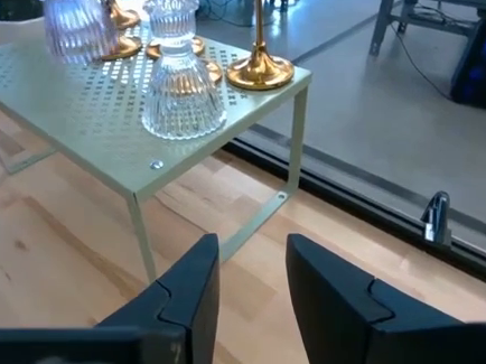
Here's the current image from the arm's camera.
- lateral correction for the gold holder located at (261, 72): right
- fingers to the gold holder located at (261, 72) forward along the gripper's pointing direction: 26.0 centimeters
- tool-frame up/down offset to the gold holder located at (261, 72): 4.1 centimeters up
